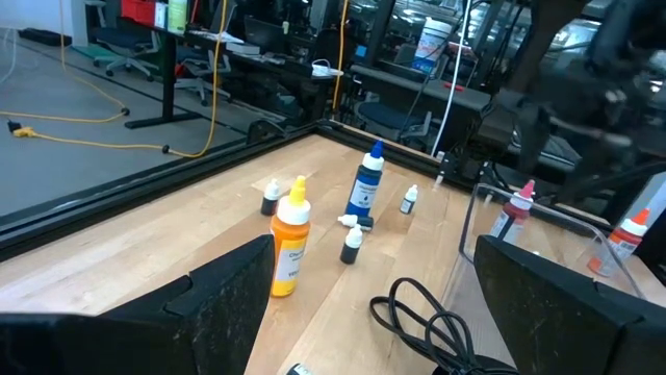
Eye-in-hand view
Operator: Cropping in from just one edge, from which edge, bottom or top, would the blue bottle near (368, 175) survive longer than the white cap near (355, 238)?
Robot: Bottom.
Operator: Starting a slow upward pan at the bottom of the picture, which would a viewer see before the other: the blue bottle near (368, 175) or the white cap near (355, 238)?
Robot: The white cap.
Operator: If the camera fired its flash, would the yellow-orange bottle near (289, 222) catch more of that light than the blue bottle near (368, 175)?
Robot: Yes.
